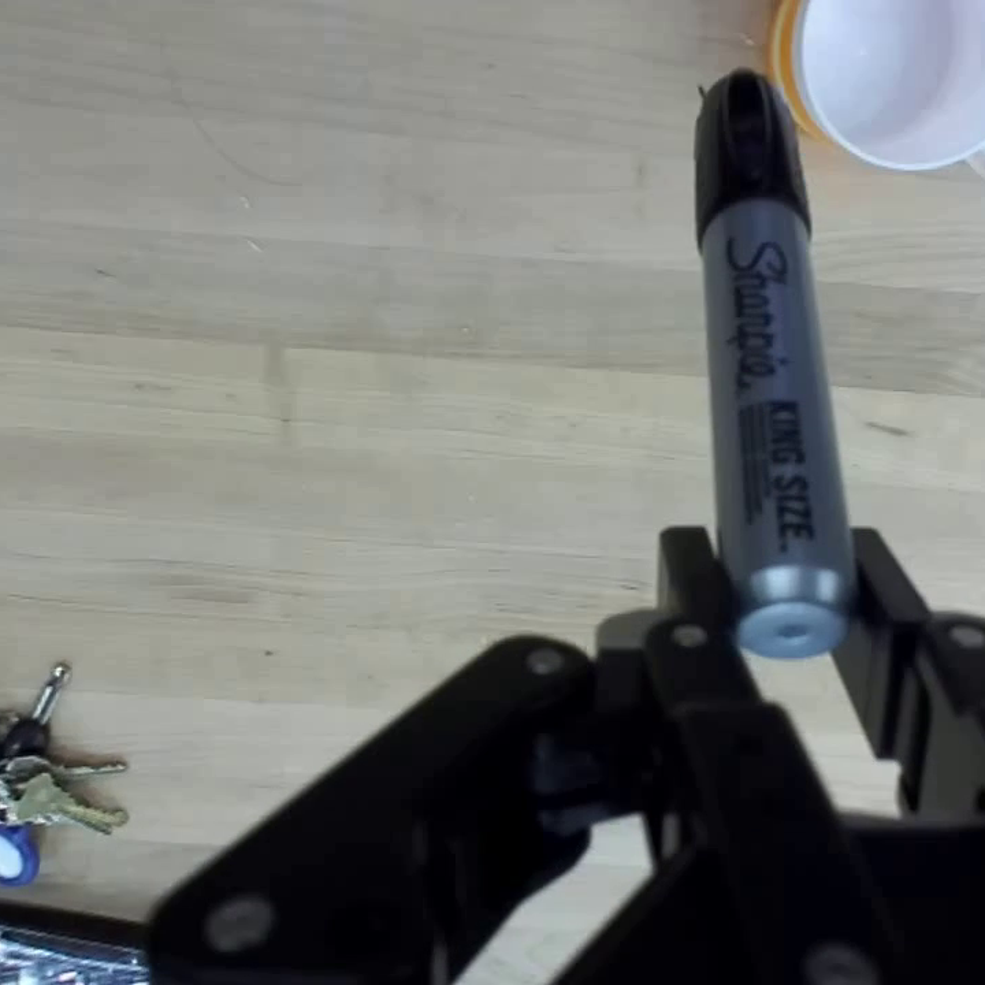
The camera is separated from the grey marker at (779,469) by 15.6cm.
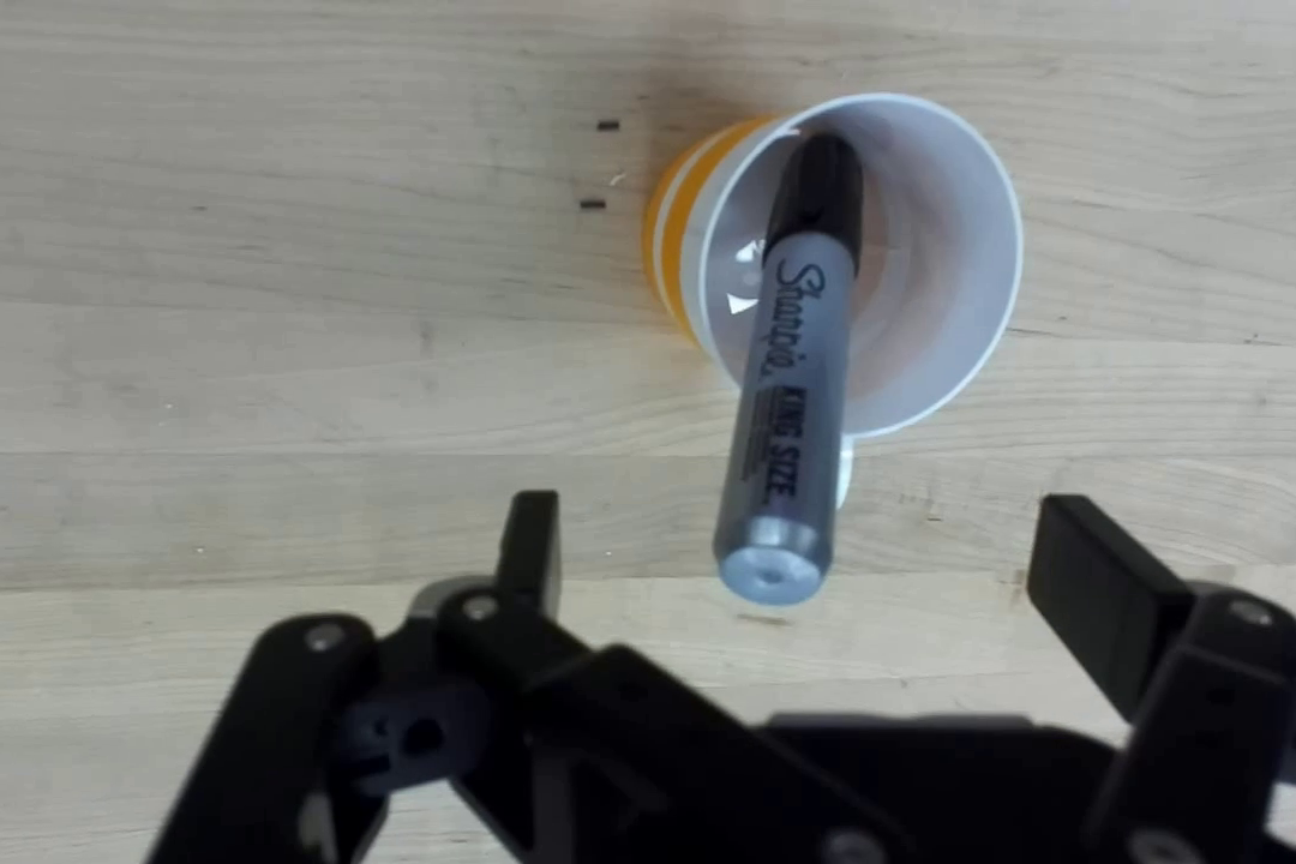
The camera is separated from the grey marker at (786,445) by 15.7cm.
